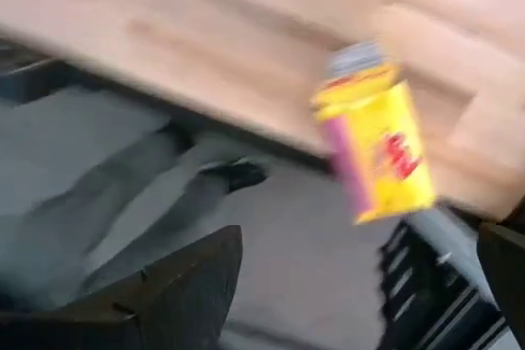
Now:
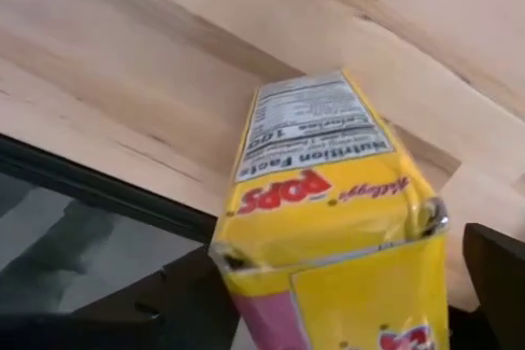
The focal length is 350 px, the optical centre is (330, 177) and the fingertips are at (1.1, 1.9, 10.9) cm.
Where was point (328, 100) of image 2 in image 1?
[364, 52]
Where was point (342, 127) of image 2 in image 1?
[368, 60]
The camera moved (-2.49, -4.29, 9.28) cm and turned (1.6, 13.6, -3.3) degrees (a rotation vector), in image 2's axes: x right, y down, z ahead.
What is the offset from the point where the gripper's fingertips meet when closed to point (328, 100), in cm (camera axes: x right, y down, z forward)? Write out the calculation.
Match in image 1: (364, 52)
Lens distortion: small
Without the rotation = (364, 52) rotated by (-1.6, -13.6, 3.3) degrees = (287, 62)
Disparity in x = 287 - 328 = -41 px
Pixels from centre = 287 - 330 = -43 px
Depth = (focal length · move right - pixels from centre · move ahead) / disparity = (350 · (-2.49) - (-43) · 9.28) / (-41) = (-871.5 - (-399.04)) / (-41) = -472.46 / (-41) = 11.5 cm
Right of the camera = (x - centre x) · depth / focal length = (328 - 330) · 11.5 / 350 = -0.1 cm
Down from the camera = (y - centre y) · depth / focal length = (100 - 177) · 11.5 / 350 = -2.5 cm
From the fingertips = (right, down, depth) - fingertips = (-0.1, -2.5, 11.5) - (1.1, 1.9, 10.9) = (-1.2, -4.4, 0.6) cm
Would the fingertips close on that exact spot? no
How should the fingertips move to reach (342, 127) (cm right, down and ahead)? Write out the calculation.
Match in image 1: (368, 60)
Lens distortion: small
Without the rotation = (368, 60) rotated by (-1.6, -13.6, 3.3) degrees = (291, 71)
Disparity in y = 71 - 127 = -56 px
Pixels from centre = 71 - 177 = -106 px
Depth = (focal length · move down - pixels from centre · move ahead) / disparity = (350 · (-4.29) - (-106) · 9.28) / (-56) = (-1501.5 - (-983.68)) / (-56) = -517.82 / (-56) = 9.2 cm
Right of the camera = (x - centre x) · depth / focal length = (342 - 330) · 9.2 / 350 = 0.3 cm
Down from the camera = (y - centre y) · depth / focal length = (127 - 177) · 9.2 / 350 = -1.3 cm
From the fingertips = (right, down, depth) - fingertips = (0.3, -1.3, 9.2) - (1.1, 1.9, 10.9) = (-0.8, -3.2, -1.7) cm
Would the fingertips close on that exact spot? no
